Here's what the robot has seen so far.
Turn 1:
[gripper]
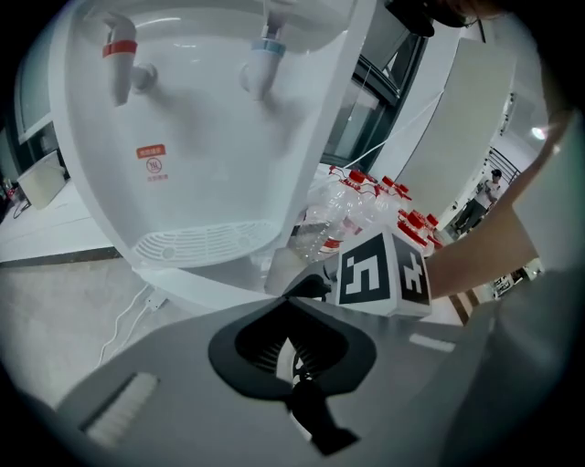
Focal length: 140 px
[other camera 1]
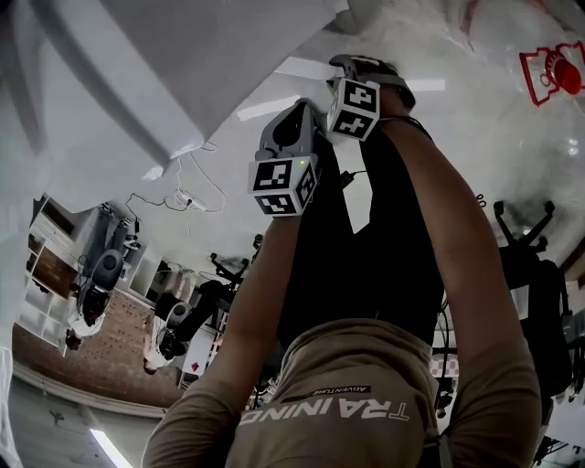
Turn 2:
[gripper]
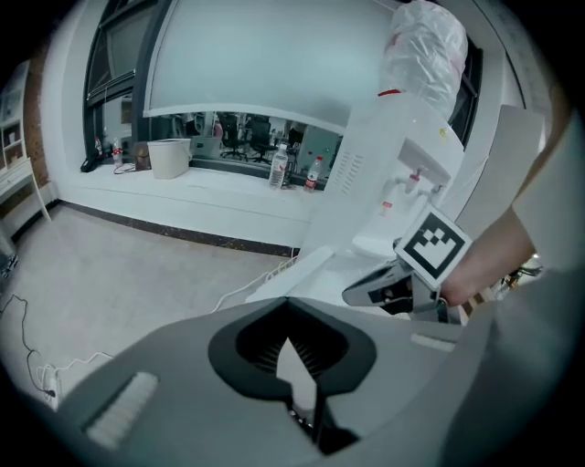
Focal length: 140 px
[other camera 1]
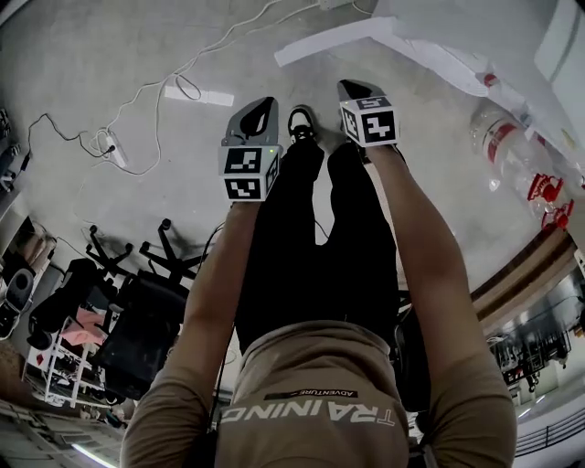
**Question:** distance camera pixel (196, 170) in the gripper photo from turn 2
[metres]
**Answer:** 0.745 metres

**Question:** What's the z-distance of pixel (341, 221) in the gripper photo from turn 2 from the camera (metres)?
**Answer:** 0.398 metres

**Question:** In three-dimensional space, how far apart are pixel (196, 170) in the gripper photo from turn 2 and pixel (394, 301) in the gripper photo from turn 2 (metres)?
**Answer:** 1.064 metres

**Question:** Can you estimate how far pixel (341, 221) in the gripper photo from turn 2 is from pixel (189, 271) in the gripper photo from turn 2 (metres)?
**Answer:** 0.749 metres

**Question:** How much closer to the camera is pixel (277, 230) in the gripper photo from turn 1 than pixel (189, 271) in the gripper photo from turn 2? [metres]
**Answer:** 0.373 metres

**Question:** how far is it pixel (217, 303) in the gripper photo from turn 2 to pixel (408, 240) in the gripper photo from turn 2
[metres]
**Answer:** 0.682 metres

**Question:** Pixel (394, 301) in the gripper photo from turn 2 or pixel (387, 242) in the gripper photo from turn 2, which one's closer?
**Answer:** Pixel (394, 301) in the gripper photo from turn 2

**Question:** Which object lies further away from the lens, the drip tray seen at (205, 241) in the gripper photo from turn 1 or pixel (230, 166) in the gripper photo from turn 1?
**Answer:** The drip tray seen at (205, 241) in the gripper photo from turn 1

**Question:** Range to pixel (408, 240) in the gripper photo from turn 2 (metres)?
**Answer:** 0.121 metres

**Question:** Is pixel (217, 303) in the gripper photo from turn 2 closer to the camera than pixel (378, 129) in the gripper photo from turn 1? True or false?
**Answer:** True

